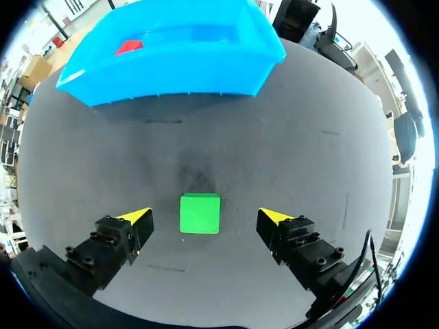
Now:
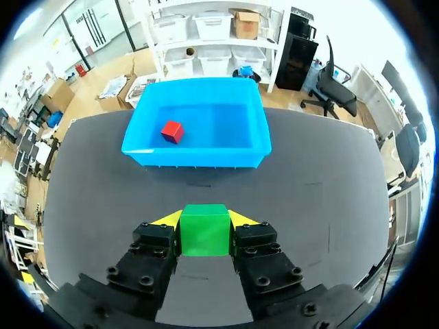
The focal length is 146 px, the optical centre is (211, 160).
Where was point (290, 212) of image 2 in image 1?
[304, 167]
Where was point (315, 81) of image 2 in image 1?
[313, 41]
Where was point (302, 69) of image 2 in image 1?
[298, 29]
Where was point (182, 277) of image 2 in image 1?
[149, 267]
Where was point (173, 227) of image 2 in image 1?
on the gripper
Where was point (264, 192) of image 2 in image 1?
[267, 133]
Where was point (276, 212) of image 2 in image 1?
[286, 166]
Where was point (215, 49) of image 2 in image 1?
out of view
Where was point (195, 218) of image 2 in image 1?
moved
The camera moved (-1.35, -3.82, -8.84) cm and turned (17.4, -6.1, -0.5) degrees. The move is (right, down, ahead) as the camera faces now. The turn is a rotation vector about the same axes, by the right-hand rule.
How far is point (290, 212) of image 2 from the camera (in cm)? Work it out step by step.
In image 1: (304, 167)
Lens distortion: too large to triangulate
Estimated depth ≈ 20.7 cm
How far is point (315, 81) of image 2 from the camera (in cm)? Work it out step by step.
In image 1: (313, 41)
Lens distortion: too large to triangulate
Estimated depth ≈ 117.5 cm
